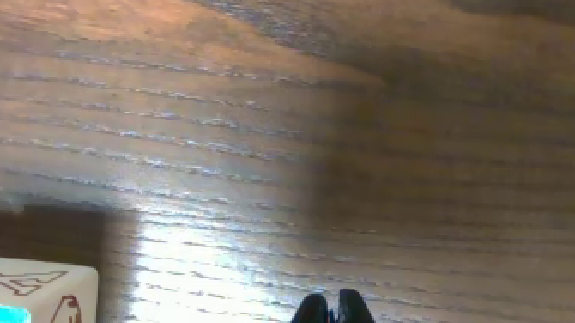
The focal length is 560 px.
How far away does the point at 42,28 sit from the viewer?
135 millimetres

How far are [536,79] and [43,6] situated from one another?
117 mm

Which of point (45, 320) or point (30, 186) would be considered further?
point (30, 186)

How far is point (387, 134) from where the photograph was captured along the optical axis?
0.129 metres

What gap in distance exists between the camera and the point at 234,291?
134mm

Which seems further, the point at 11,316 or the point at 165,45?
the point at 165,45

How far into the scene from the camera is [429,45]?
0.127 m

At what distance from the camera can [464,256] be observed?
12.9 centimetres

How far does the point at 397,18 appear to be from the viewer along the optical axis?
12.7cm

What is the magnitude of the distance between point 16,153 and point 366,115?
8.4 cm

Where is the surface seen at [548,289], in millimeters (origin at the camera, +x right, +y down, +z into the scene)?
(61, 30, 127)

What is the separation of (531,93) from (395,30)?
0.114 ft

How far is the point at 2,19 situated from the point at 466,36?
11.0cm

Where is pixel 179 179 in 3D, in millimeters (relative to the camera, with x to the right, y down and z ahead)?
(-25, 4, 134)

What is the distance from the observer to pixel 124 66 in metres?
0.133

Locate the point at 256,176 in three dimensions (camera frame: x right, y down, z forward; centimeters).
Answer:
(-0.7, 0.3, 13.2)

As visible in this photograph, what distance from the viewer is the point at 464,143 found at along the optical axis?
0.127 meters

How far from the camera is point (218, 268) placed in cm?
13.4

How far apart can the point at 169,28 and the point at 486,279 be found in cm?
9.5
